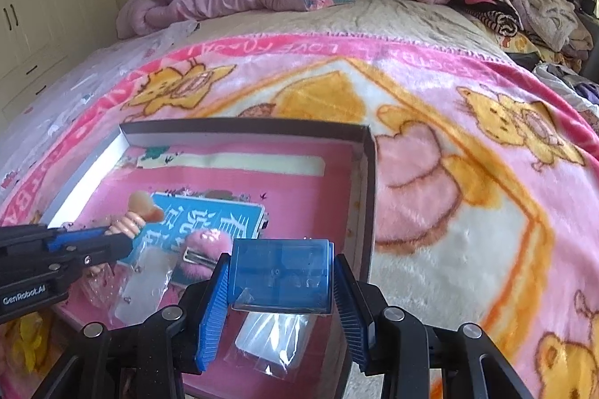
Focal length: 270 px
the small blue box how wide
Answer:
Approximately 4.1 centimetres.
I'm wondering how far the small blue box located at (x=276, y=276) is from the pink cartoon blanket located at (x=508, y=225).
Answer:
Approximately 21.2 centimetres.
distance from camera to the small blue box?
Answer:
Approximately 10.5 centimetres.
